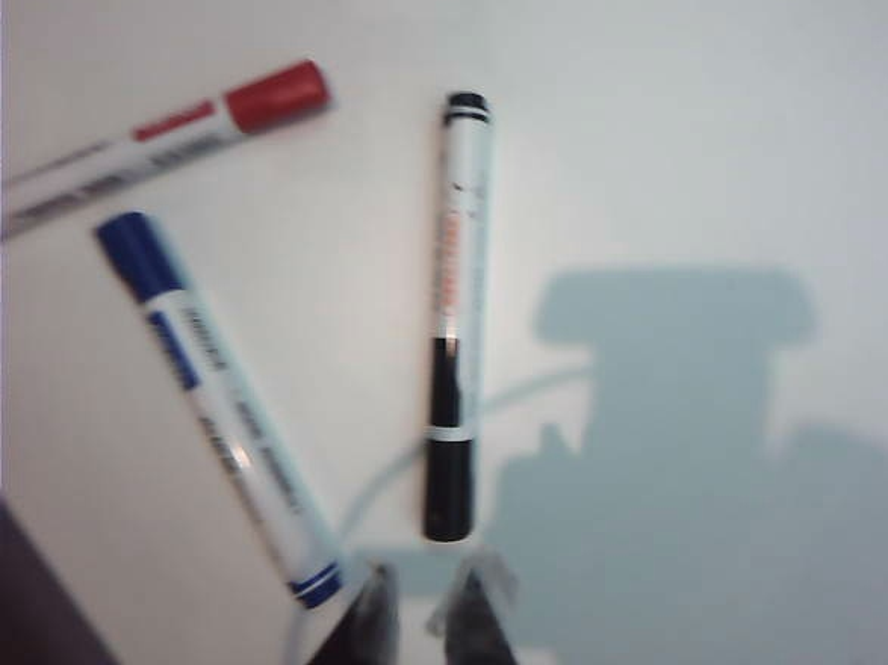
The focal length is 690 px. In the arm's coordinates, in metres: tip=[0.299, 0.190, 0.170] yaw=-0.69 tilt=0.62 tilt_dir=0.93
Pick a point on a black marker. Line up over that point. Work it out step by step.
Black marker: at (448, 499)
Where the gripper would land: (486, 441)
Error right in the image ≈ -0.010 m
Error up in the image ≈ -0.016 m
Image right, in the arm's axes = (cos(yaw), sin(yaw)) = (cos(-0.69), sin(-0.69)) = (0.771, -0.637)
Image up, in the arm's axes = (-sin(yaw), cos(yaw)) = (0.637, 0.771)
Move = error right · image right + error up · image up = -0.010 · (0.771, -0.637) + (-0.016) · (0.637, 0.771) = (-0.018, -0.006) m
Target = tip + move = (0.299, 0.190) + (-0.018, -0.006) = (0.281, 0.184) m
Length of the move = √((-0.018)² + (-0.006)²) = 0.019 m
Lined up to begin with (within 0.02 m)? 0.019 < 0.02, so yes
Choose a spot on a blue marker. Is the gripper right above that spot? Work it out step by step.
Blue marker: at (239, 434)
Where the gripper would land: (486, 441)
Error right in the image ≈ -0.078 m
Error up in the image ≈ 0.002 m
Image right, in the arm's axes = (cos(yaw), sin(yaw)) = (cos(-0.69), sin(-0.69)) = (0.771, -0.637)
Image up, in the arm's axes = (-sin(yaw), cos(yaw)) = (0.637, 0.771)
Move = error right · image right + error up · image up = -0.078 · (0.771, -0.637) + 0.002 · (0.637, 0.771) = (-0.059, 0.051) m
Target = tip + move = (0.299, 0.190) + (-0.059, 0.051) = (0.240, 0.241) m
Length of the move = √((-0.059)² + 0.051²) = 0.078 m
Lined up (within 0.02 m)? 0.078 ≥ 0.02, so no
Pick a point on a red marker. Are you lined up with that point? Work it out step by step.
Red marker: at (253, 106)
Where the gripper would land: (486, 441)
Error right in the image ≈ -0.078 m
Error up in the image ≈ 0.110 m
Image right, in the arm's axes = (cos(yaw), sin(yaw)) = (cos(-0.69), sin(-0.69)) = (0.771, -0.637)
Image up, in the arm's axes = (-sin(yaw), cos(yaw)) = (0.637, 0.771)
Move = error right · image right + error up · image up = -0.078 · (0.771, -0.637) + 0.110 · (0.637, 0.771) = (0.010, 0.134) m
Target = tip + move = (0.299, 0.190) + (0.010, 0.134) = (0.309, 0.324) m
Length of the move = √(0.010² + 0.134²) = 0.134 m
Lined up (within 0.02 m)? 0.134 ≥ 0.02, so no
